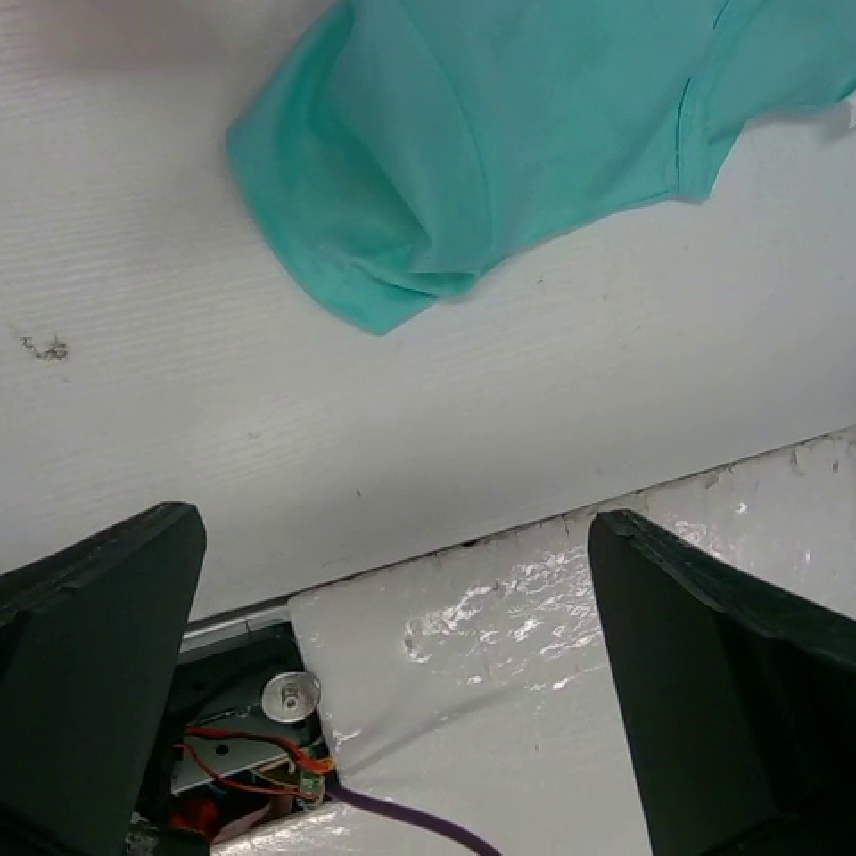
How far does the t-shirt seen at <480, 125> sit to either side of the jaws? A rough figure will do. -> Right 1 in.
What distance along the pointing axis separates the jaws from the t-shirt seen at <480, 125>? A rough figure will do. -> About 7 in.
